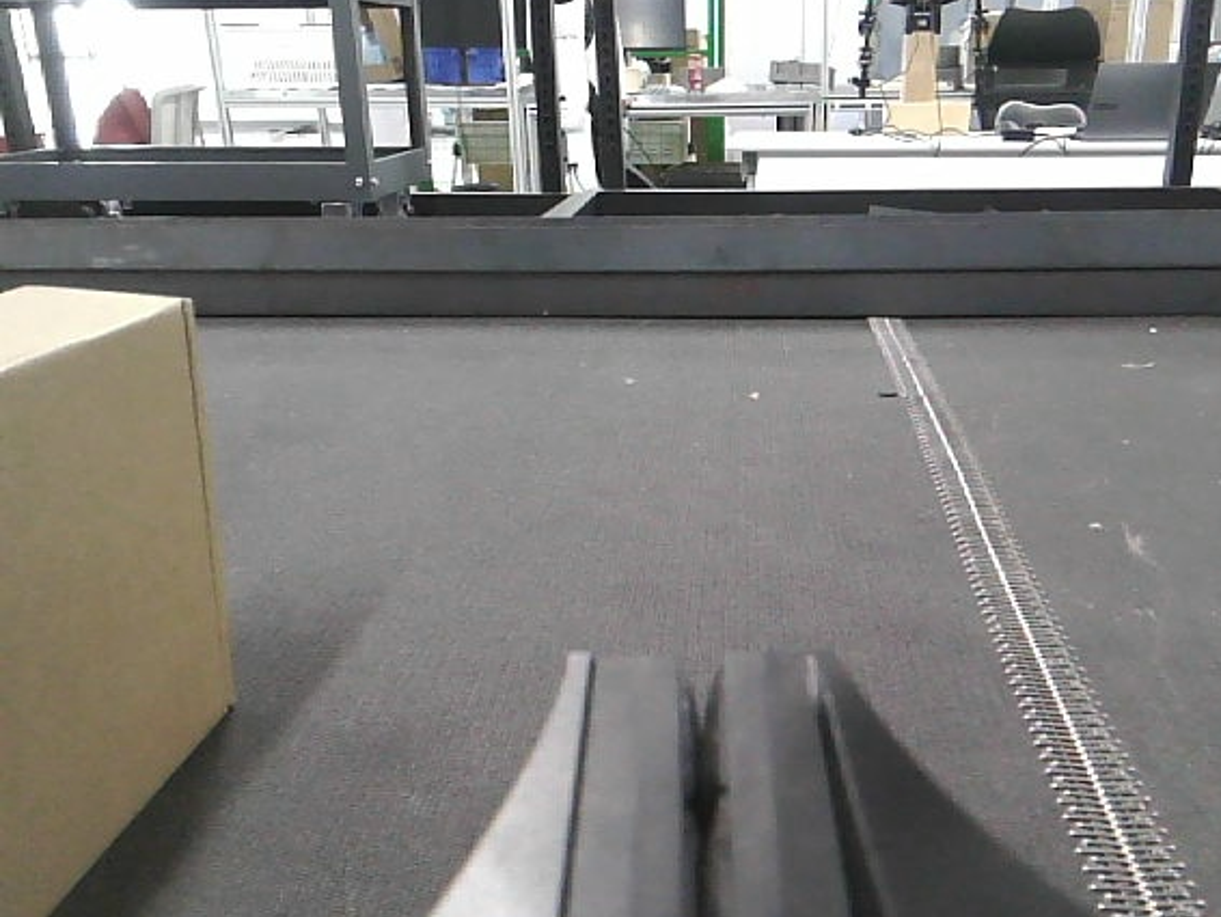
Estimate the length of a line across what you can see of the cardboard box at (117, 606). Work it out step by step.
Real size ~ 16.7 cm
Endpoints: (117, 294), (117, 836)
Size in pixels = 836 - 294 = 542 px
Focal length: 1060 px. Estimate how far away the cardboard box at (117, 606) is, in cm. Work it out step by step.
Distance = focal length * real size / size in pixels = 1060 * 16.7 / 542 = 32.7 cm
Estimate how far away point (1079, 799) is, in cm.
34.2
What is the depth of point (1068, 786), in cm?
34.8
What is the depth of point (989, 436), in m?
0.640
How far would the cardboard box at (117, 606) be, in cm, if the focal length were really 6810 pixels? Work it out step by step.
Distance = focal length * real size / size in pixels = 6810 * 16.7 / 542 = 209.8 cm
